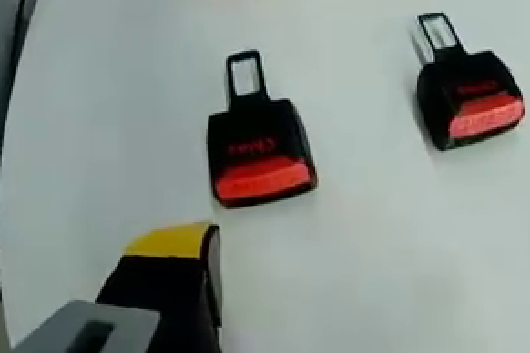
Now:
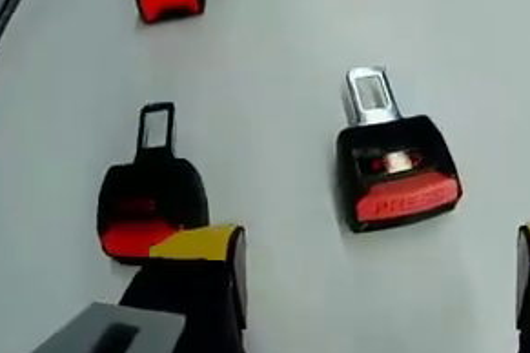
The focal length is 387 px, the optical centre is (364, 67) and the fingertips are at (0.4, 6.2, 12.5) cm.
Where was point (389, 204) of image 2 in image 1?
[474, 122]
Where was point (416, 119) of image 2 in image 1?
[482, 54]
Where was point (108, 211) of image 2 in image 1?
[219, 156]
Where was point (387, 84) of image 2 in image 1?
[450, 27]
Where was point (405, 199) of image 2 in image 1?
[485, 117]
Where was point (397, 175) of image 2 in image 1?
[480, 97]
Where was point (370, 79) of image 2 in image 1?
[436, 23]
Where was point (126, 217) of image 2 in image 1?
[240, 159]
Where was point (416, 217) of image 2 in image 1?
[492, 132]
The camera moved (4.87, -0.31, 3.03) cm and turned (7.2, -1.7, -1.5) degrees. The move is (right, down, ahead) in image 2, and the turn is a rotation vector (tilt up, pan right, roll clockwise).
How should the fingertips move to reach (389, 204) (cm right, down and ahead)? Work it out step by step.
In image 1: (474, 122)
Lens distortion: small
Corrected for the turn = (474, 122) rotated by (-7.2, 1.7, 1.5) degrees = (488, 177)
Parallax in x = 488 - 389 = 99 px
Pixels from centre = 488 - 364 = 124 px
Depth = (focal length × move right - pixels from centre × move ahead) / parallax = (387 × 4.87 - 124 × 3.03) / 99 = (1884.69 - 375.72) / 99 = 1508.97 / 99 = 15.2 cm
Right of the camera ≈ 1.0 cm
Down from the camera ≈ 5.6 cm
Offset = (right, down, depth) - fingertips = (1.0, 5.6, 15.2) - (0.4, 6.2, 12.5) = (0.6, -0.6, 2.7) cm
Would closing now pinch that exact spot? no
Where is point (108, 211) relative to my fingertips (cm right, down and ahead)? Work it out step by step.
In image 1: (219, 156)
Lens distortion: too large to triangulate
Depth by eye ≈ 13.5 cm
Right of the camera ≈ -11.4 cm
Down from the camera ≈ 6.4 cm
Offset = (right, down, depth) - fingertips = (-11.4, 6.4, 13.5) - (0.4, 6.2, 12.5) = (-11.8, 0.2, 1.0) cm
Would closing now pinch that exact spot? no
